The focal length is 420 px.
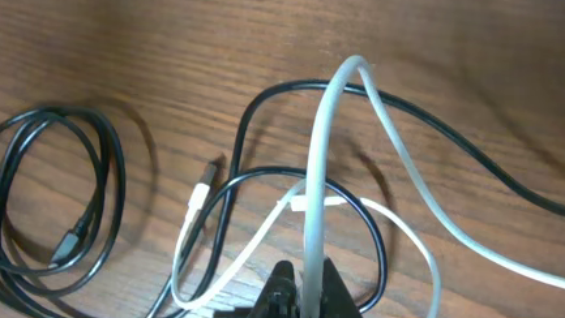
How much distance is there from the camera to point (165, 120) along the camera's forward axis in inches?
10.42

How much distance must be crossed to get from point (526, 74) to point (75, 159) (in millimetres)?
275

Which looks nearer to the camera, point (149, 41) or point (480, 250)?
point (480, 250)

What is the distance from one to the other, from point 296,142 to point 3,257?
7.66 inches

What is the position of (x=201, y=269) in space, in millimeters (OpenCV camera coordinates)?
(-47, 65, 251)

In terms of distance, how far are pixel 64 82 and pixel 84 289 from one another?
13.5cm

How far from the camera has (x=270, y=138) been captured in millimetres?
250

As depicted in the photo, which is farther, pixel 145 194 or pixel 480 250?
pixel 145 194

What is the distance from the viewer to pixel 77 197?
27.2 centimetres

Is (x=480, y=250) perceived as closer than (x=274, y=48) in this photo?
Yes

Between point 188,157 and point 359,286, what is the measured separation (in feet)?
0.410

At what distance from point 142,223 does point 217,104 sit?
0.281 ft

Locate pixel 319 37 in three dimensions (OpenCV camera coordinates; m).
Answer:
(0.022, -0.073, 0.250)

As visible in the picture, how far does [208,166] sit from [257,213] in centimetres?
4.1

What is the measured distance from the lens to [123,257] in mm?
261

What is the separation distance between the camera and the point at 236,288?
0.808 ft

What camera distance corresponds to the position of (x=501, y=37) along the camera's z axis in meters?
0.229

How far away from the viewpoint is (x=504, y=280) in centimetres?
21.8

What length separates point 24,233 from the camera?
27.8cm

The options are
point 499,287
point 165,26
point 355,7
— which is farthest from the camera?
point 165,26

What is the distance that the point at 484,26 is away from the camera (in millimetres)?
231

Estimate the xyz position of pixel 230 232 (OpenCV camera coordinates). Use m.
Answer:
(-0.030, 0.043, 0.250)

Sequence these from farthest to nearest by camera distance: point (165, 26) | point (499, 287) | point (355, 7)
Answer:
1. point (165, 26)
2. point (355, 7)
3. point (499, 287)
